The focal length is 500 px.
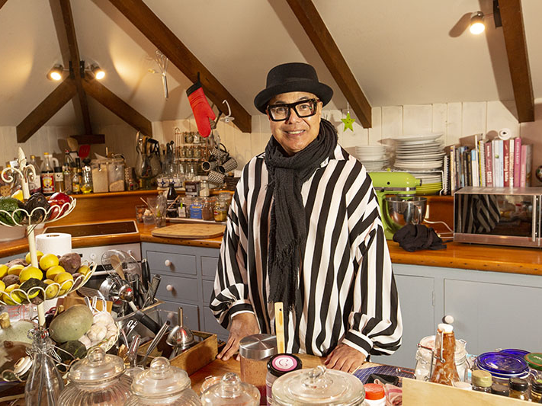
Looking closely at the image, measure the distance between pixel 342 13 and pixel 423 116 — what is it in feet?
3.10

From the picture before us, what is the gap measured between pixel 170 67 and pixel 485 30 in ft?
7.33

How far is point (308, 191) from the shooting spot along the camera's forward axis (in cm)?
169

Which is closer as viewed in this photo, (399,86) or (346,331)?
(346,331)

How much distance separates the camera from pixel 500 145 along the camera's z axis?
114 inches

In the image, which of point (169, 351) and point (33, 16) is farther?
point (33, 16)

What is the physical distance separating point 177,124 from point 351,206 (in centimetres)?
305

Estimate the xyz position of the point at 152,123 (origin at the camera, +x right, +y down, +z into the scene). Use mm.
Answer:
(-1070, -718, 4552)

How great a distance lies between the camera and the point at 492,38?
2.66m

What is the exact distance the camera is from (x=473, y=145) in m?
3.17

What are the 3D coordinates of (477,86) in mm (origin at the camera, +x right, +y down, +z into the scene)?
(1238, -699, 3017)

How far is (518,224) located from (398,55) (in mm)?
1178

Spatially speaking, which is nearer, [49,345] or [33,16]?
[49,345]

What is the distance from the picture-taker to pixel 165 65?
3785mm

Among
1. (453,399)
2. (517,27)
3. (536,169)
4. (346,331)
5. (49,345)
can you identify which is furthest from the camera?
(536,169)

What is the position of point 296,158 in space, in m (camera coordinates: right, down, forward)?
(0.08, -0.14, 1.65)

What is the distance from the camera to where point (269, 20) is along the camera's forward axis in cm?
304

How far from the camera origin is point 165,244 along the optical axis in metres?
3.41

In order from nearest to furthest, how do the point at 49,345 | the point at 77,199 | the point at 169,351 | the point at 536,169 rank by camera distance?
the point at 49,345 < the point at 169,351 < the point at 536,169 < the point at 77,199

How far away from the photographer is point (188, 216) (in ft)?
12.7

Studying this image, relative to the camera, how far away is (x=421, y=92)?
3.22 metres

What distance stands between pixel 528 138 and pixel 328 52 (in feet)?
4.29

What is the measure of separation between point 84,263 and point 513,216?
7.29 ft
